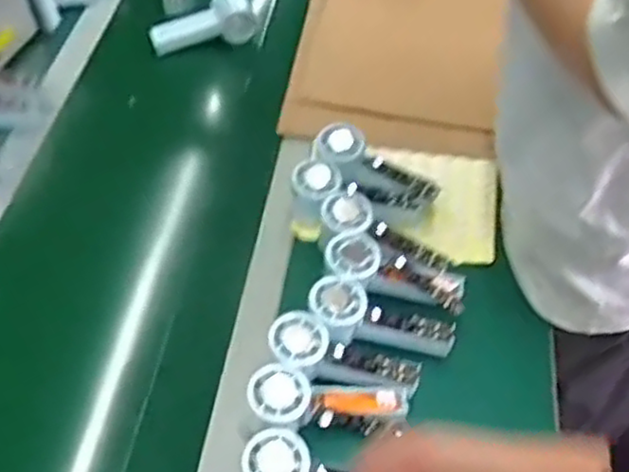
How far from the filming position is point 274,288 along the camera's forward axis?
29.88 inches

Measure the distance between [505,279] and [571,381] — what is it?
13.7 cm

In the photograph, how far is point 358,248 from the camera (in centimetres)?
74.2

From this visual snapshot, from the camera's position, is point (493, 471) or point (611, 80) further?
point (611, 80)

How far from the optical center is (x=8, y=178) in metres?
0.893

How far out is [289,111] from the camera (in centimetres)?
90.5

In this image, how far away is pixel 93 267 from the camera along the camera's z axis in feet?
3.792

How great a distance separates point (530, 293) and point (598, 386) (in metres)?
0.137

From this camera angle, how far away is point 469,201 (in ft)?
2.736

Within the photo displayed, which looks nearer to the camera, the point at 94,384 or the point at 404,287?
the point at 404,287

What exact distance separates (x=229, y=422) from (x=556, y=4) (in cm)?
45.6

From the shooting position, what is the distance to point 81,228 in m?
1.117

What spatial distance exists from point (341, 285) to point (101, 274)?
59.5 cm

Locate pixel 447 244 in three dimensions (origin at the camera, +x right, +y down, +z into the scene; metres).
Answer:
(0.163, 0.010, 0.851)

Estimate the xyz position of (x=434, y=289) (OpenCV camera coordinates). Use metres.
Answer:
(0.126, 0.056, 0.728)

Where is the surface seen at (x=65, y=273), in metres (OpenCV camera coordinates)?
(-0.394, 0.061, 1.130)

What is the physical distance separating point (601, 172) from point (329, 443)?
0.351 m

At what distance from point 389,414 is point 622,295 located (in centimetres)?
27.4

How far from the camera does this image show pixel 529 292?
777 mm

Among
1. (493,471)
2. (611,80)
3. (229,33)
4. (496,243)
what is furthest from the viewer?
(229,33)

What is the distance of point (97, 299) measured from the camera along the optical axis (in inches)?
46.15

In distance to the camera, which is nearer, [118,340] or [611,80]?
[611,80]

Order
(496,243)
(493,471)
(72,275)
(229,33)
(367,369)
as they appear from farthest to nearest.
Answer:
(72,275) > (229,33) > (496,243) > (367,369) > (493,471)
